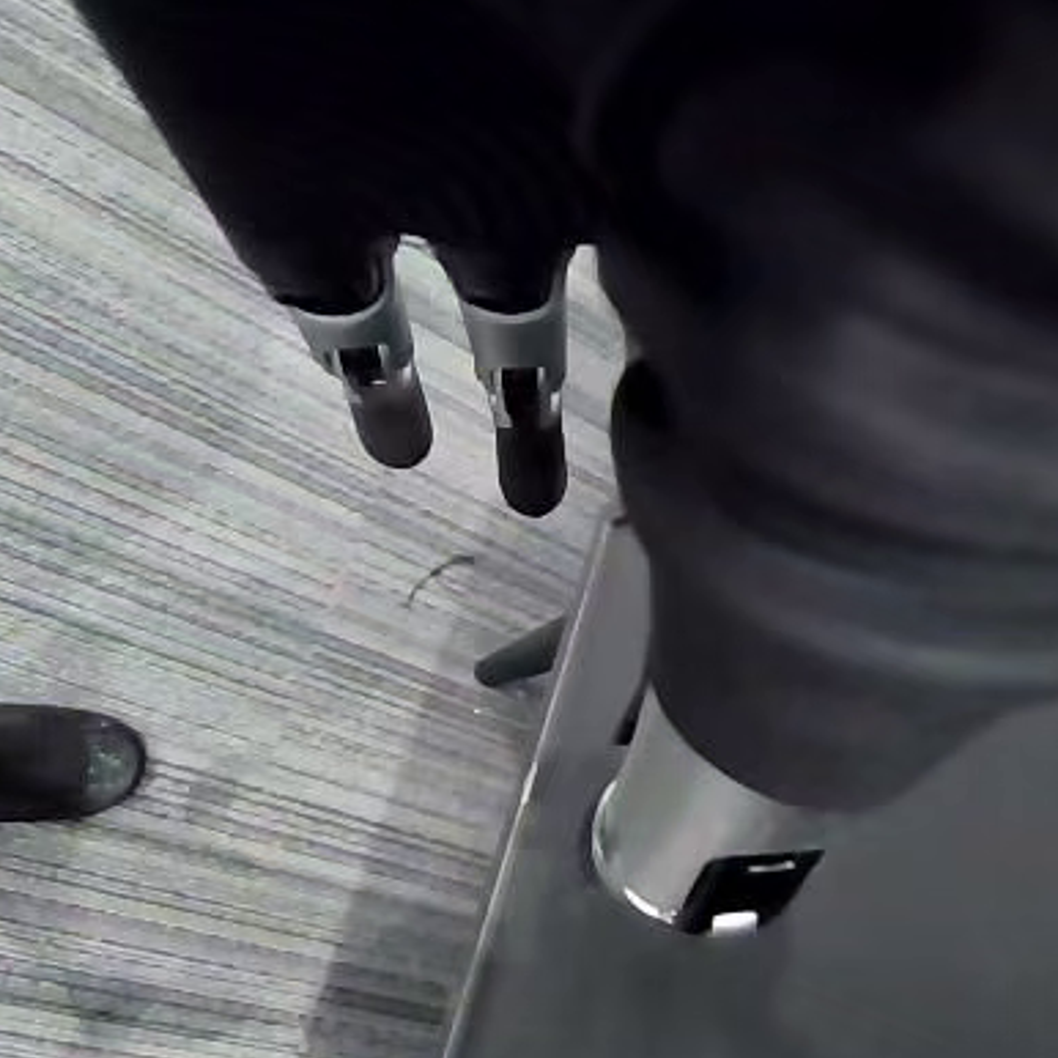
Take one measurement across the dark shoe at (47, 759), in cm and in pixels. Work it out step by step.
True span ≈ 6.5 cm
Edges: (47, 705), (47, 820)
Span in pixels = 820 - 705 = 115 px
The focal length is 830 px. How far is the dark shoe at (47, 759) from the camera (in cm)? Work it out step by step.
Depth = focal length * true span / span in pixels = 830 * 6.5 / 115 = 46.9 cm
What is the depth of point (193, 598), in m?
0.546
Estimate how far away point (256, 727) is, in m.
0.555
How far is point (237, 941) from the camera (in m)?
0.534
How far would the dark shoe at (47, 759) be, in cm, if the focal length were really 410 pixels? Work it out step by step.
Depth = focal length * true span / span in pixels = 410 * 6.5 / 115 = 23.2 cm
